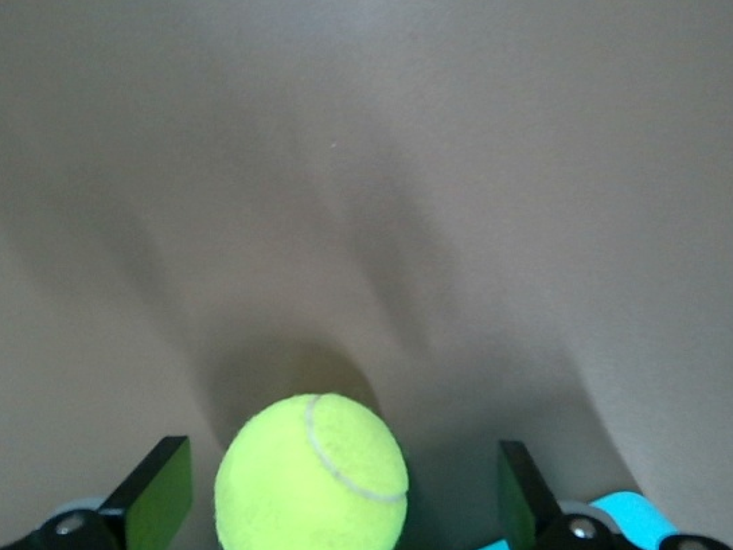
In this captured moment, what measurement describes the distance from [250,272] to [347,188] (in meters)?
0.049

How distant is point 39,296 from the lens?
208 millimetres

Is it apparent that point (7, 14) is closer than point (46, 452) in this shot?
Yes

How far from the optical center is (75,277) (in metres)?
0.206

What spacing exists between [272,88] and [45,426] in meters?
0.166

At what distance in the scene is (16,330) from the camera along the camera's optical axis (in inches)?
8.30

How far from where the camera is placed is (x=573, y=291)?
0.198 m

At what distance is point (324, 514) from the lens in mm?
146

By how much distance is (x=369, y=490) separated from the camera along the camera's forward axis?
15.3cm

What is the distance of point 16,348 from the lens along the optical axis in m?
0.212

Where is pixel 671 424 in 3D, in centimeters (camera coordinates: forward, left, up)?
(20.7, -12.4, -6.0)

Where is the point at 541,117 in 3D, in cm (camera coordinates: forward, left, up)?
(18.7, -6.4, 5.8)

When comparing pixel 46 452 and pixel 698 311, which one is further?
pixel 46 452

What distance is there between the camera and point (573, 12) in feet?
0.591

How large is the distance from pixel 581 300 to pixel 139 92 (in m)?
0.184

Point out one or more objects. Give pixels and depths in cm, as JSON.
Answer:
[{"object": "tennis ball", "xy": [312, 487], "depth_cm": 14.8}, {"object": "blue bin", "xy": [630, 518], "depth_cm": 19.6}]

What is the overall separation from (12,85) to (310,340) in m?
0.146
